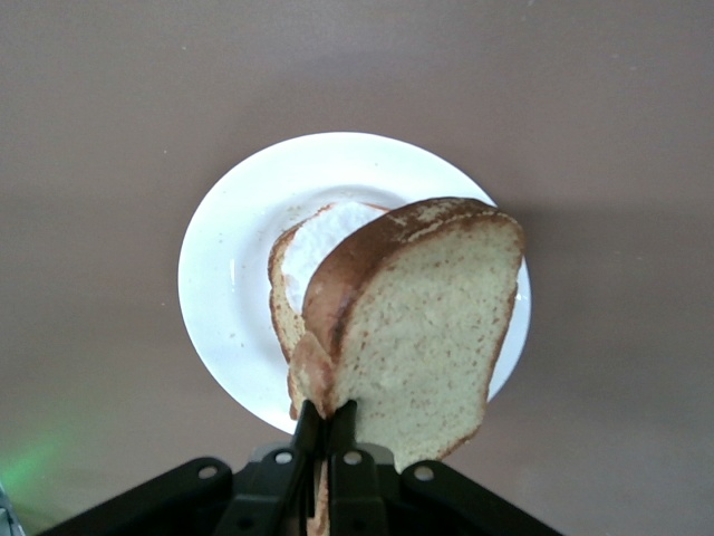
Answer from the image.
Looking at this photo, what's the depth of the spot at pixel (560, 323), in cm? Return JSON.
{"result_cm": 29.8}
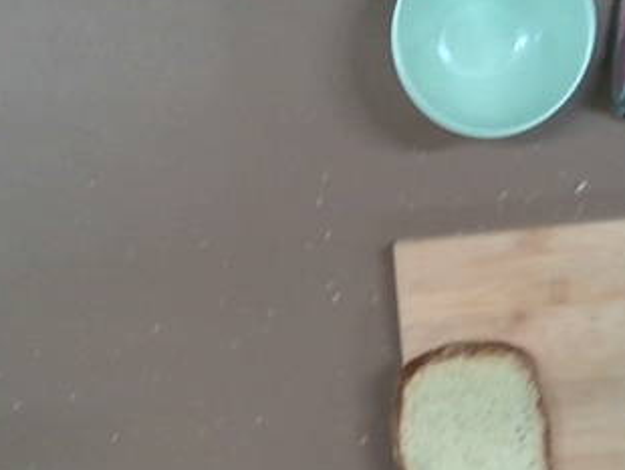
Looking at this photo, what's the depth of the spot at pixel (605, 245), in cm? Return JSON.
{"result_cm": 52.8}
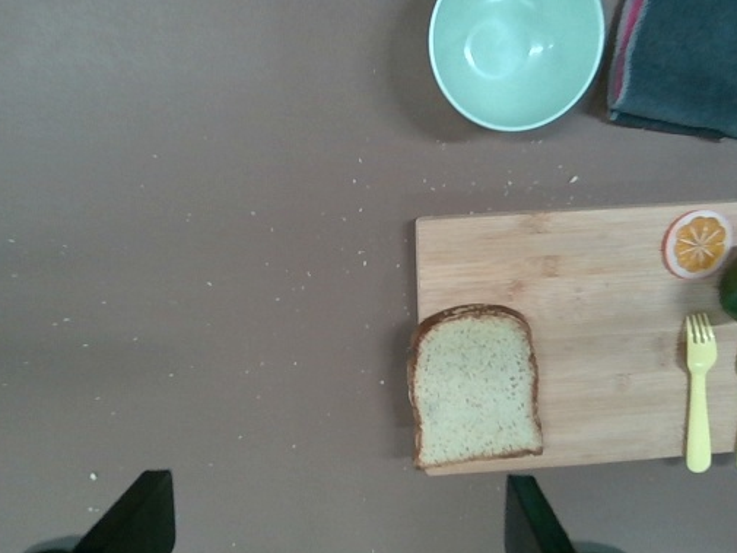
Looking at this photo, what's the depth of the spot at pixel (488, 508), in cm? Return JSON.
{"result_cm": 54.5}
